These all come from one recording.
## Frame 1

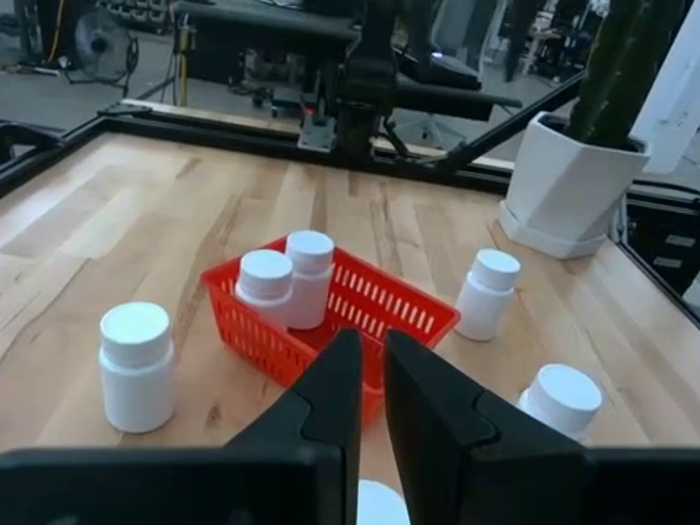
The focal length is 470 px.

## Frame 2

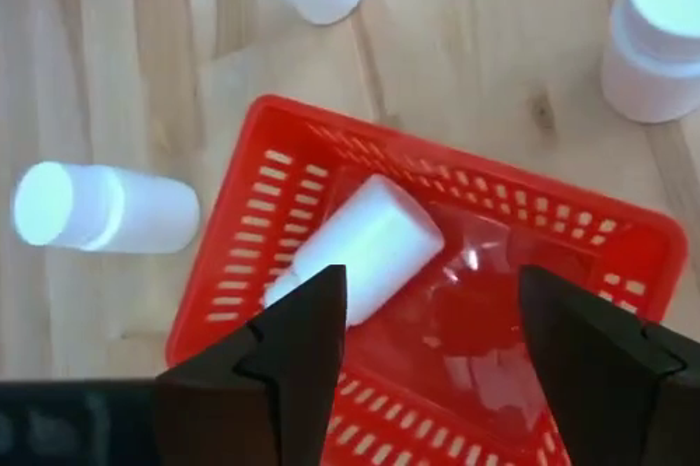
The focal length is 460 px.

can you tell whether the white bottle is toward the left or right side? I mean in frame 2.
left
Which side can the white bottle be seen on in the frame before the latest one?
left
